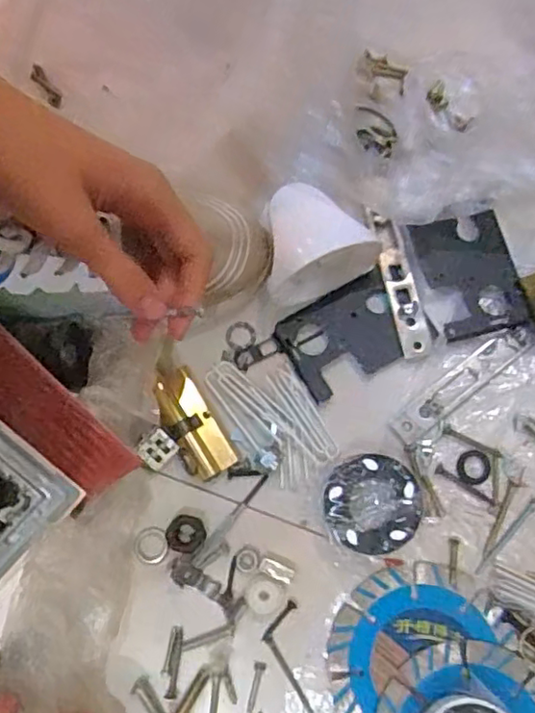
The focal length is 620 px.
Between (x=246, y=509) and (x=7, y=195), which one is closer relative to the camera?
(x=7, y=195)

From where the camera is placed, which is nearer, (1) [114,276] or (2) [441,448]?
(1) [114,276]

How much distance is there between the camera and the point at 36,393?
347 millimetres

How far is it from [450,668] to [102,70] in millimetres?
387

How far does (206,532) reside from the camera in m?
0.376

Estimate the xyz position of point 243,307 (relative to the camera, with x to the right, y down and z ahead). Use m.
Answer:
(-0.015, -0.032, 0.403)

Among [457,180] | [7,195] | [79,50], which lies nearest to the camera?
[7,195]

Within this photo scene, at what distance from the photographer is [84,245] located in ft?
0.926

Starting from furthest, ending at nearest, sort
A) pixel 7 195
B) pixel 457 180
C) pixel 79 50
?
1. pixel 457 180
2. pixel 79 50
3. pixel 7 195

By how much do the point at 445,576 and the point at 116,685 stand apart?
7.96 inches

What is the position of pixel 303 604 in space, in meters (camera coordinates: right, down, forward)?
(0.022, 0.147, 0.361)

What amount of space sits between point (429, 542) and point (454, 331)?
0.428 feet

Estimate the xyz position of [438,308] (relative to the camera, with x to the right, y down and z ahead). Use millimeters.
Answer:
(112, -31, 402)

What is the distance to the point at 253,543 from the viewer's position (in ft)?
1.230

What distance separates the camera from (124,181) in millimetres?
288

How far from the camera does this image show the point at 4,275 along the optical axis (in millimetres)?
331

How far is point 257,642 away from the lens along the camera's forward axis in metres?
0.358

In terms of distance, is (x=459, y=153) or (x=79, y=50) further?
(x=459, y=153)

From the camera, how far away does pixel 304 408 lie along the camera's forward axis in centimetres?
38.6

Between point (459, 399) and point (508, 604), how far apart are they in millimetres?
125

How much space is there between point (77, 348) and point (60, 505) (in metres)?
0.094

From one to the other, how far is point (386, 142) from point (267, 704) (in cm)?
36.1

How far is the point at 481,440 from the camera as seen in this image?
0.380 metres
